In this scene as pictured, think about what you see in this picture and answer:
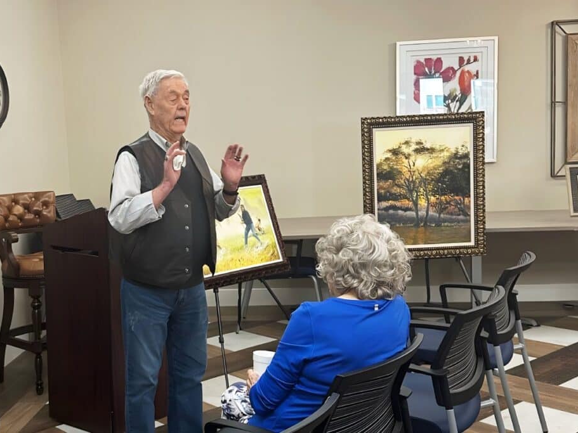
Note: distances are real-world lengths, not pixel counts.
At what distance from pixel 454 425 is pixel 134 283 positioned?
1232 millimetres

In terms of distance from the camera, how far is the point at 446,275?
221 inches

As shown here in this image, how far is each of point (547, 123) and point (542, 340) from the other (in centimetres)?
186

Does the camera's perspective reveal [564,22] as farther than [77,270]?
Yes

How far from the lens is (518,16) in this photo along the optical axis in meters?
5.33

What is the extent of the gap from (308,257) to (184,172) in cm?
256

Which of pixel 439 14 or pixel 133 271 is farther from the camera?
pixel 439 14

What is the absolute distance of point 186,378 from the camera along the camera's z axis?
8.74ft

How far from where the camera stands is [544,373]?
385cm

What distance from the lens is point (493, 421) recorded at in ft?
10.5

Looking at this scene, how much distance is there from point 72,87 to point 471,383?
4.51 meters

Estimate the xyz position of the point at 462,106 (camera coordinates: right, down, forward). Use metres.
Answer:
(1.40, -0.89, 5.37)

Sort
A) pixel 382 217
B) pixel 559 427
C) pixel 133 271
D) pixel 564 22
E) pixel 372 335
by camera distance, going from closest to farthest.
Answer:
pixel 372 335 → pixel 133 271 → pixel 559 427 → pixel 382 217 → pixel 564 22

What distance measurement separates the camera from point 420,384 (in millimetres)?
2432

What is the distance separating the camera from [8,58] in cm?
471

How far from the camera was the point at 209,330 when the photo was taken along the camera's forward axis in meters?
5.14

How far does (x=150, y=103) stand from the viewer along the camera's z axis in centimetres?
249

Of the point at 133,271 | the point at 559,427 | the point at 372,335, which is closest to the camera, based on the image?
the point at 372,335

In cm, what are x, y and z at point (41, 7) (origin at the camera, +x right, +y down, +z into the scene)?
(-197, -166, 532)

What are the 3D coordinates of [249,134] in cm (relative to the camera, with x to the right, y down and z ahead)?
(-34, -69, 559)

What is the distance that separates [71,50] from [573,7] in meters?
4.12

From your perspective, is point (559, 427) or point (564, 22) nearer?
point (559, 427)

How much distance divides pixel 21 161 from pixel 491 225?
3.38m
